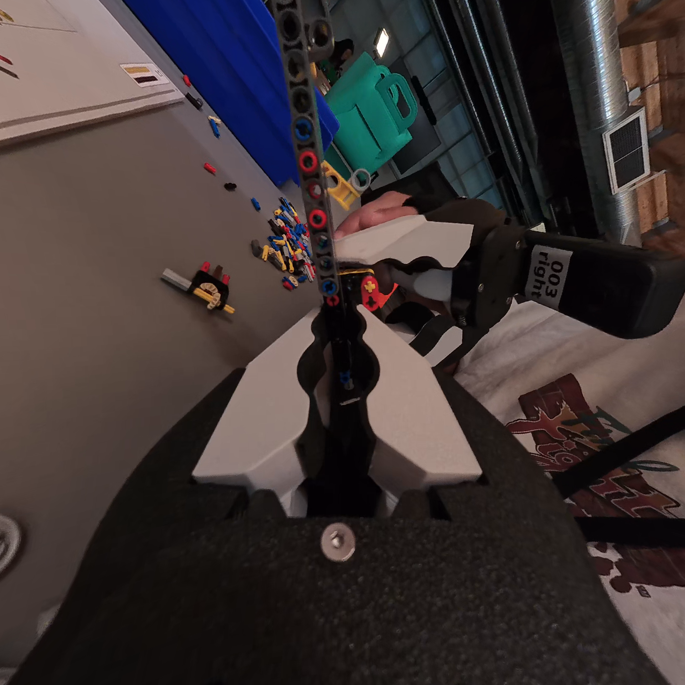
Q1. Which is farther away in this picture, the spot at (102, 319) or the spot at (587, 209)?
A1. The spot at (587, 209)

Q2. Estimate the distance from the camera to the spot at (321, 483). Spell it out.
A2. Twenty centimetres

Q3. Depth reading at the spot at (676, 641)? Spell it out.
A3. Fifteen centimetres

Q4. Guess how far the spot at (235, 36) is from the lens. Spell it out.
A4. Thirty-one centimetres

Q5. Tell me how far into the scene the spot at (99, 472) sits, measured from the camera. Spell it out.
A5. Eleven centimetres

